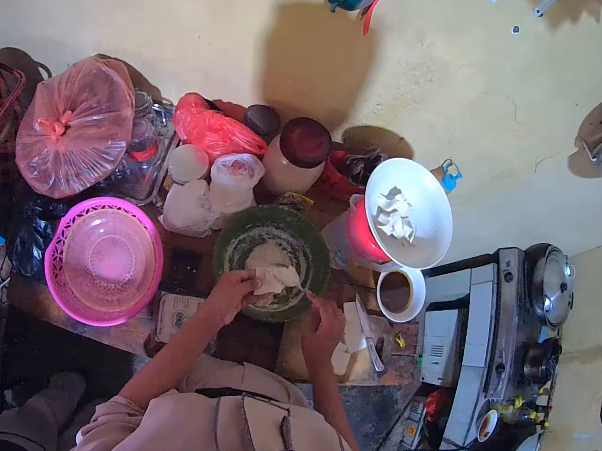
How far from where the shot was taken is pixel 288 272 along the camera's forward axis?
1.560ft

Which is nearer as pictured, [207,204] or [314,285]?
[207,204]

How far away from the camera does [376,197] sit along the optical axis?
19.58 inches

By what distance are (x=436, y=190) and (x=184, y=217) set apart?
480 mm

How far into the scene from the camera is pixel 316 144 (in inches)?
21.86

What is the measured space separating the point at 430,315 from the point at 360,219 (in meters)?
1.440

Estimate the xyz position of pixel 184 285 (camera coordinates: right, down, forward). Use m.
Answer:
(-0.246, 0.131, 0.571)

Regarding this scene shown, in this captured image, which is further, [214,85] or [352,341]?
[352,341]

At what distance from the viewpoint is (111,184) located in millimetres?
585

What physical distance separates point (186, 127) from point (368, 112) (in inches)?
15.78

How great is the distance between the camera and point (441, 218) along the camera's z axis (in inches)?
19.53

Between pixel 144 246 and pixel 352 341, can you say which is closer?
pixel 144 246

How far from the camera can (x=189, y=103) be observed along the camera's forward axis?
56.6 centimetres

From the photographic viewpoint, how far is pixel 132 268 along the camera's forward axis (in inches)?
21.28

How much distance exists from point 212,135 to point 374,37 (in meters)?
0.360

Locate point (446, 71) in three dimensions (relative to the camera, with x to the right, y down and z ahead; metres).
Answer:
(0.287, -0.284, 0.441)

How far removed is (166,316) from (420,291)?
0.614 metres

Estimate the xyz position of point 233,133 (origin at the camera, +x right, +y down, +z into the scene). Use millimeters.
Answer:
(-130, -180, 535)

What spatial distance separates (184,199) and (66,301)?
33.0cm

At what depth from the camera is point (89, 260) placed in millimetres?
511

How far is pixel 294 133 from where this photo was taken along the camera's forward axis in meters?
0.547
